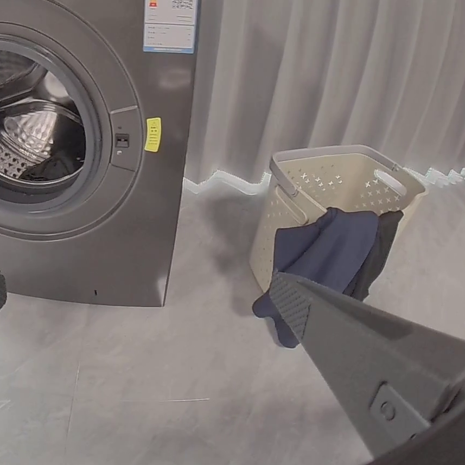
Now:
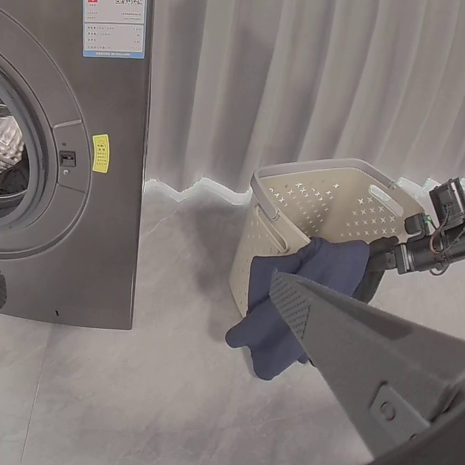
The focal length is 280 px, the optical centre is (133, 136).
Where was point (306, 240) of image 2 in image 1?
[323, 210]
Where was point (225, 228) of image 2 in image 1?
[242, 215]
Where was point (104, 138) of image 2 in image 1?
[157, 120]
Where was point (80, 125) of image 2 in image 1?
[136, 110]
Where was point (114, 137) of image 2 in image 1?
[166, 120]
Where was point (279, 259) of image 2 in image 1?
[300, 229]
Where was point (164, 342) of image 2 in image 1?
[194, 318]
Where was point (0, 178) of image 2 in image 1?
[38, 168]
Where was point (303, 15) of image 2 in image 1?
[309, 15]
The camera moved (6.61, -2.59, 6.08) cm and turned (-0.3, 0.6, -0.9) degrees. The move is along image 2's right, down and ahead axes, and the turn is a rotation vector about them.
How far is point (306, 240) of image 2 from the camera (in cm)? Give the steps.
In image 1: (323, 210)
Lens distortion: too large to triangulate
Estimated depth: about 38.9 cm
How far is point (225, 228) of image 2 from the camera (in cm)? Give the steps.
In image 1: (242, 215)
Lens distortion: too large to triangulate
Estimated depth: about 89.6 cm
